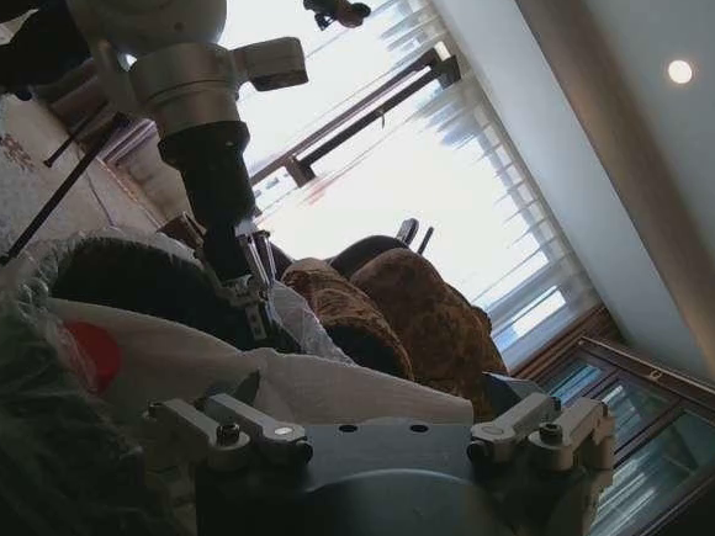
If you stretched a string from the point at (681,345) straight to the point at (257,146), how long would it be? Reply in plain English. Measured in 3D, the distance from the point at (681,345) to the point at (257,146) is 3.08 m.
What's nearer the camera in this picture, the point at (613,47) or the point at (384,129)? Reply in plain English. Looking at the point at (613,47) and the point at (384,129), the camera sits closer to the point at (613,47).
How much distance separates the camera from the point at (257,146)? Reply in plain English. The range from the camera to the point at (257,146) is 3.26 m.
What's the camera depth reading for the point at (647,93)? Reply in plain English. Relative to the camera, the point at (647,93) sits at a depth of 2.41 m.
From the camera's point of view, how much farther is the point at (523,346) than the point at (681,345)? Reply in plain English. Relative to the point at (681,345), the point at (523,346) is further back by 0.67 m.
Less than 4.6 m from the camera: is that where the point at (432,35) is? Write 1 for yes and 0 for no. 1
